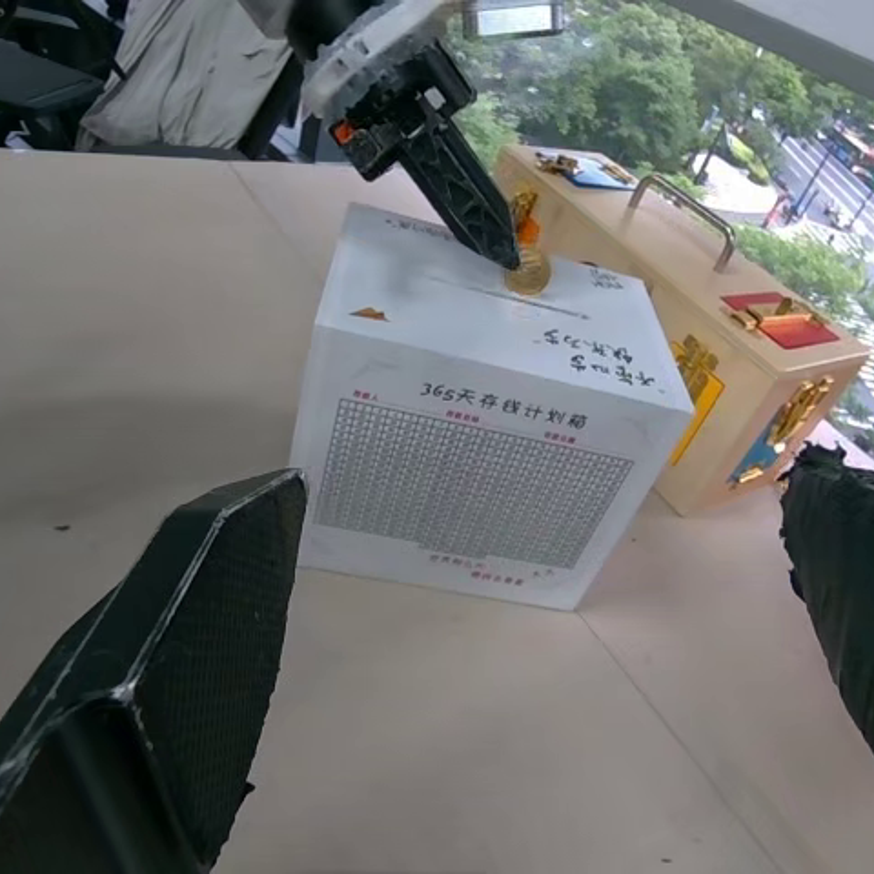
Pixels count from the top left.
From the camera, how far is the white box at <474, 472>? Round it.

31 cm

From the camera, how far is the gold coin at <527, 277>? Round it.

33 cm

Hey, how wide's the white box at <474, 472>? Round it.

16 cm

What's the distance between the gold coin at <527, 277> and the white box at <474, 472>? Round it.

9 cm

